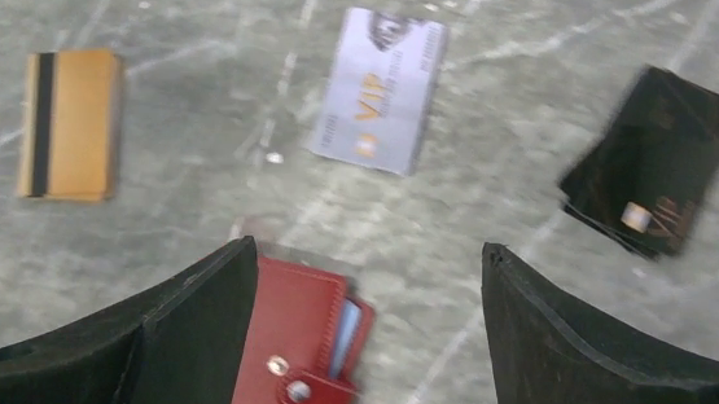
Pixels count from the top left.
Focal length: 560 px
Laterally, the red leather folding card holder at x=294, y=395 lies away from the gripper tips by 4cm to the left.
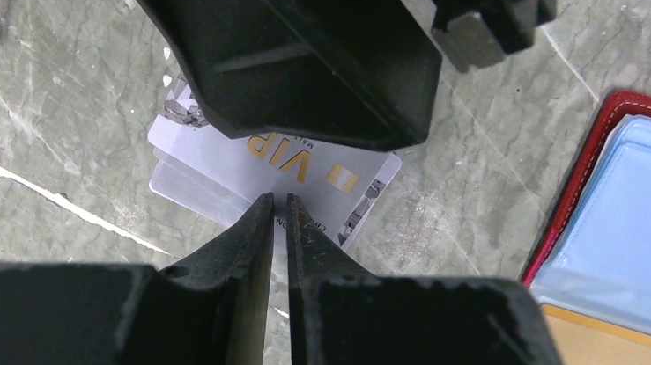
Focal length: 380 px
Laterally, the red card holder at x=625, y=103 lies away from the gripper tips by 13cm to the right.
